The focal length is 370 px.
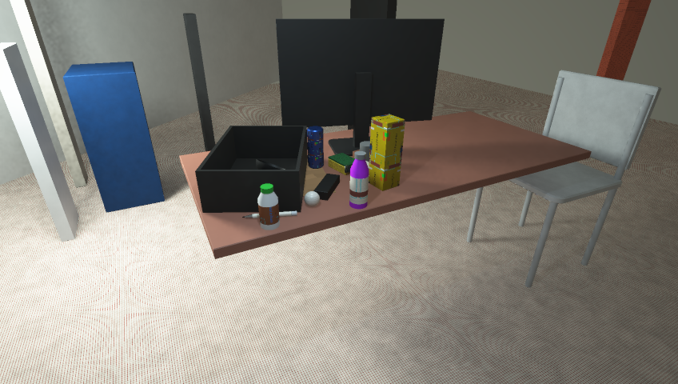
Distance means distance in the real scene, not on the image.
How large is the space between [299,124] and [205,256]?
0.913m

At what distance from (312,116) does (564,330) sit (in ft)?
4.168

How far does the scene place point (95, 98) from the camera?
6.378 ft

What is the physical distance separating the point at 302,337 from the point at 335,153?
0.703 m

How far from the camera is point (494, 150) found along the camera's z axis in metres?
1.420

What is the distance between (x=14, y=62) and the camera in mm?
1645

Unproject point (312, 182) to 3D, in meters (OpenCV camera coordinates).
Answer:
(-0.083, -0.031, 1.162)

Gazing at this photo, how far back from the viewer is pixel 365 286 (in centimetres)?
166.2

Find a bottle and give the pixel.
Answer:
[268,208]

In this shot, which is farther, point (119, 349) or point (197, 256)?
point (197, 256)

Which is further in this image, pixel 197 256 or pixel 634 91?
pixel 197 256

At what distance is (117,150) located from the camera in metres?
2.092

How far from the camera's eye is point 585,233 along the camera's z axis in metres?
2.063

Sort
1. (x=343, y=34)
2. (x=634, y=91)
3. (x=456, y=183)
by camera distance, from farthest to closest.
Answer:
1. (x=634, y=91)
2. (x=343, y=34)
3. (x=456, y=183)

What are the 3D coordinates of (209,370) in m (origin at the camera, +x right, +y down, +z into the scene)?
(-0.443, 0.613, 1.281)

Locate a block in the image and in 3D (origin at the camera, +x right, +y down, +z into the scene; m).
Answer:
[327, 186], at (-0.033, -0.017, 1.077)

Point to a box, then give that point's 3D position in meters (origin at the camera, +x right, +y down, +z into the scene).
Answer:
(385, 151), at (0.132, -0.114, 1.054)

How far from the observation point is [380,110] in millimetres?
1390

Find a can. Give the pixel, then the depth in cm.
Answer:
[315,147], 121.3 cm

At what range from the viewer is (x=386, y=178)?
3.609 feet

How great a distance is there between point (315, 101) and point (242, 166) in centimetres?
34.1
